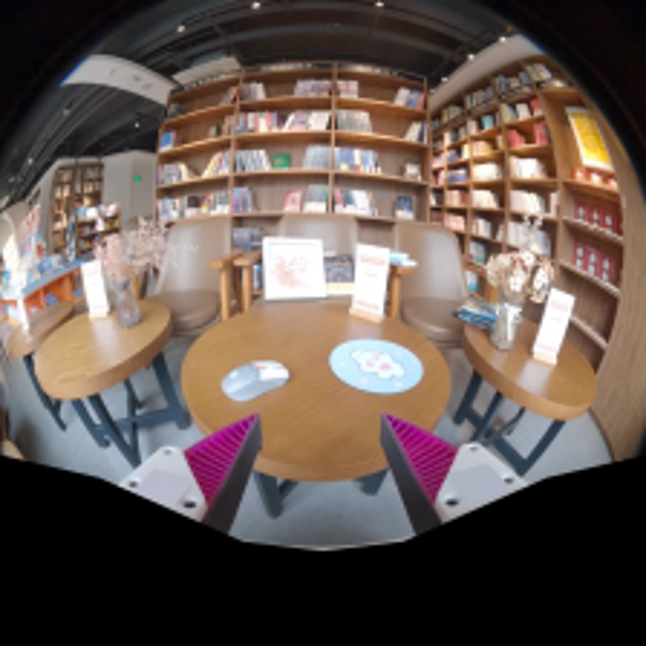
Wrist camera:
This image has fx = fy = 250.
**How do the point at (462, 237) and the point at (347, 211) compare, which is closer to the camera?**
the point at (347, 211)

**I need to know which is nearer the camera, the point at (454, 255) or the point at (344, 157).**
the point at (454, 255)

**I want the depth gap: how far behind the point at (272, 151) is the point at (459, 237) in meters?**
1.29 m

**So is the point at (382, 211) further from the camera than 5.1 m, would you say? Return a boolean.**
false

